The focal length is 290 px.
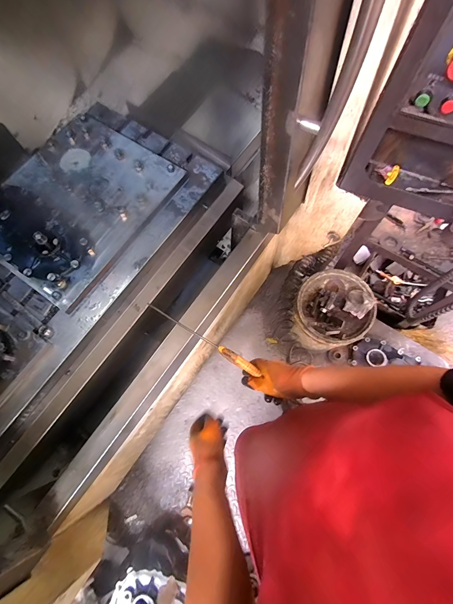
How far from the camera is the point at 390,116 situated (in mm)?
679

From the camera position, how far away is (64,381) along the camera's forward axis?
2.910ft

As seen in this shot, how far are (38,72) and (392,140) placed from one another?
2174mm

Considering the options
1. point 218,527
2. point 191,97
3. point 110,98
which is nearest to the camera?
point 218,527

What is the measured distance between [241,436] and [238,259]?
584 millimetres

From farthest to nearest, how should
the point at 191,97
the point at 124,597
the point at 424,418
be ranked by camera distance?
the point at 191,97, the point at 124,597, the point at 424,418

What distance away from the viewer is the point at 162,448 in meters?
1.357

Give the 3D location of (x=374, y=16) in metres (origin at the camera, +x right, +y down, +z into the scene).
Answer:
(0.216, -0.418, 0.466)

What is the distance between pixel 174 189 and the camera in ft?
3.367

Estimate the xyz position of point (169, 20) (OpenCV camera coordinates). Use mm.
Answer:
(-348, -1685, 1874)

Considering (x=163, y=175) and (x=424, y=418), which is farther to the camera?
(x=163, y=175)

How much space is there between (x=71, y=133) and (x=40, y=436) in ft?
3.481

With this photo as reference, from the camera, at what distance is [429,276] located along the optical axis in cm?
128.9

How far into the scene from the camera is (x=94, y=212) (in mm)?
928

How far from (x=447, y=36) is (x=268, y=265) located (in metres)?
0.969

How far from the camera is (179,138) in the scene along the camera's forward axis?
1221 mm

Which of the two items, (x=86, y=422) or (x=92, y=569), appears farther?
(x=86, y=422)

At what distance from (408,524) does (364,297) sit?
1.080 metres

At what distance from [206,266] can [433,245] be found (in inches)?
39.99

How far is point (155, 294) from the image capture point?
1015 millimetres

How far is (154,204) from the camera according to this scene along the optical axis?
39.19 inches

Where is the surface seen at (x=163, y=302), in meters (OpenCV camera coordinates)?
(-0.267, 0.006, 1.236)
